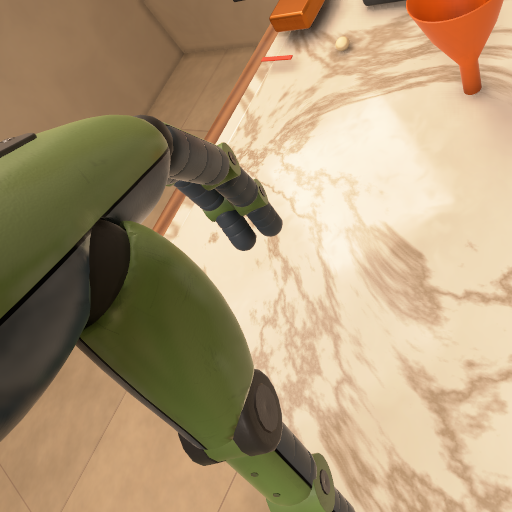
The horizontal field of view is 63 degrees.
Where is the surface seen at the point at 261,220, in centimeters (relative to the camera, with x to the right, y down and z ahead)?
(0.3, -1.8, 21.5)

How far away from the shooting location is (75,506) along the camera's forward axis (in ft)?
5.02

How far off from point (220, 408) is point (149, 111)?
267.2cm

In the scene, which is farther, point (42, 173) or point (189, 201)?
point (189, 201)

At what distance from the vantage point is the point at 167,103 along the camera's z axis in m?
2.46

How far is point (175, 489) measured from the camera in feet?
4.45

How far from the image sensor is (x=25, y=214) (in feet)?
0.22

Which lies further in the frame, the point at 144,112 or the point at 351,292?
the point at 144,112

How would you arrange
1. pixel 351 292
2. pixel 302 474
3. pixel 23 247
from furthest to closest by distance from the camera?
pixel 351 292 > pixel 302 474 > pixel 23 247

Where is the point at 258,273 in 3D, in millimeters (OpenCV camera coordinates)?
(3, 21, 505)

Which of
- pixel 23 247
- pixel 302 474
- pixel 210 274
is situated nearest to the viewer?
pixel 23 247

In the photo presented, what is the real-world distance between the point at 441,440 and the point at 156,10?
8.638 feet

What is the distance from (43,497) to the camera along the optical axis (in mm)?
1628

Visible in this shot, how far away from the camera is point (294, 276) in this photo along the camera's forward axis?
47.7 cm

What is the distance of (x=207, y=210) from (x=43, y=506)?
188.0 cm

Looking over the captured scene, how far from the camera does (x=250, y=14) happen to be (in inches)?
80.58

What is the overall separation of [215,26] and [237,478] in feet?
7.05

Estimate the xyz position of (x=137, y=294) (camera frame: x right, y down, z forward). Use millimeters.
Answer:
(-22, 7, 79)

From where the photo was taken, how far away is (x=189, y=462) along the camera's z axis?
137.1 centimetres

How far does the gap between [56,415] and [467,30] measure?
197.0 centimetres

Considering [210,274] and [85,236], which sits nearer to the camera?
[85,236]

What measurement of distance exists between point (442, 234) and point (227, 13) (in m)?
2.11

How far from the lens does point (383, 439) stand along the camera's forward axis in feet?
1.18
